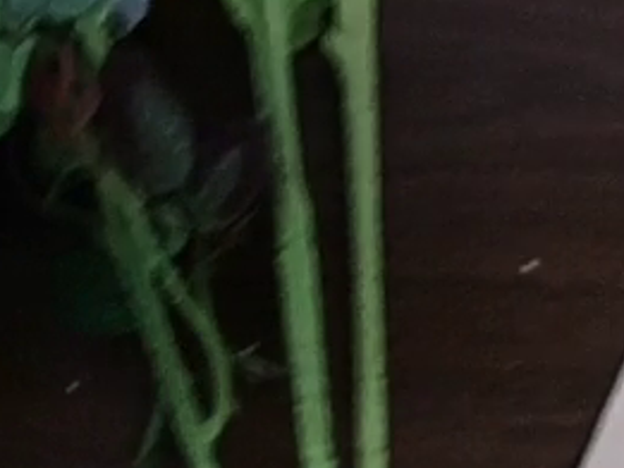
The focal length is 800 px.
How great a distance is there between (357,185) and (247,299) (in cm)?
4.3

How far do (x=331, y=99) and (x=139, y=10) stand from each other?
0.063 meters

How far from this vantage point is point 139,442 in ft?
0.680

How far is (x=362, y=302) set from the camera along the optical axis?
8.31 inches

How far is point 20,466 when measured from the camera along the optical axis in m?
0.206

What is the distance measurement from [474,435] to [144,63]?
0.129m

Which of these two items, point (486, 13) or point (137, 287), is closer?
point (137, 287)

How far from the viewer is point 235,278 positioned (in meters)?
0.217

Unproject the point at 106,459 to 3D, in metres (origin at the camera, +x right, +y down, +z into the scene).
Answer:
(-0.055, 0.061, 0.206)

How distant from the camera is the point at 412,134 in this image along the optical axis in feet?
0.742

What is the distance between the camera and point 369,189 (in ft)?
0.707

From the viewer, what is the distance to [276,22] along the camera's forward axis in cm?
21.6

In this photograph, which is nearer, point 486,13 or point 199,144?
point 199,144

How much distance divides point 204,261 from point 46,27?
0.075 metres

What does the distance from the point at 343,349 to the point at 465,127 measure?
72mm

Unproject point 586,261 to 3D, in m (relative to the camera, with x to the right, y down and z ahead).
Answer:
(0.077, 0.007, 0.216)

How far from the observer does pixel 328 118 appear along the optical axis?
0.227 meters

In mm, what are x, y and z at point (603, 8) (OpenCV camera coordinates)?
(92, -71, 236)

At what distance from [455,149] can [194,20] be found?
8.6 centimetres

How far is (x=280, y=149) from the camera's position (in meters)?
0.206
